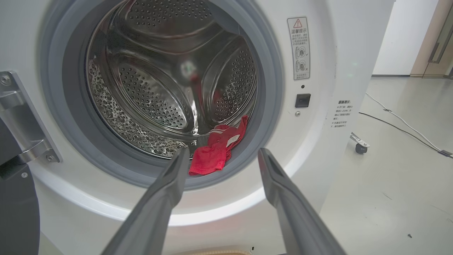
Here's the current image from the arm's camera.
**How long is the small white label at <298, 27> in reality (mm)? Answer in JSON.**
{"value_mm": 80}

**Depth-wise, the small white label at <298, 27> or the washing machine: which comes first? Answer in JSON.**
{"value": "small white label"}

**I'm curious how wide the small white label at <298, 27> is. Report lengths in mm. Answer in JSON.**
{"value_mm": 24}

